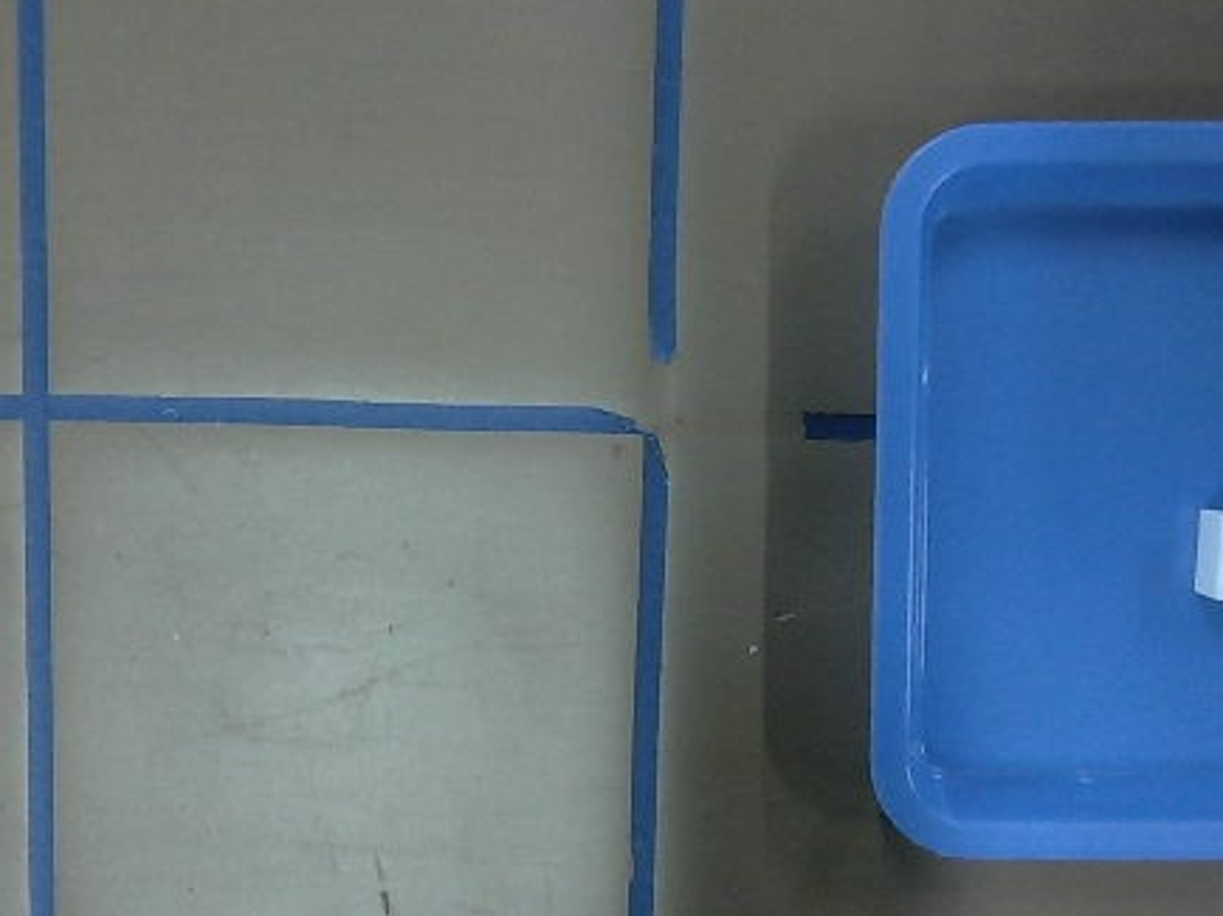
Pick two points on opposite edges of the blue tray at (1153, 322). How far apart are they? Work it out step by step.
True size ≈ 26.2 cm
Edges: (1176, 125), (1176, 855)
Size in the image = 855 - 125 = 730 px
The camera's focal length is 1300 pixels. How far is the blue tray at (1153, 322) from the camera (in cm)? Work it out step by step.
Distance from the camera = focal length × true size / size in the image = 1300 × 26.2 / 730 = 46.7 cm
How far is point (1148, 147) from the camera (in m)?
0.453
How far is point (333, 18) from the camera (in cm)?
49.0
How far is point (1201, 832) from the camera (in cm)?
47.8
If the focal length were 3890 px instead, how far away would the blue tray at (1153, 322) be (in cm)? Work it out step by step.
Distance from the camera = focal length × true size / size in the image = 3890 × 26.2 / 730 = 139.6 cm
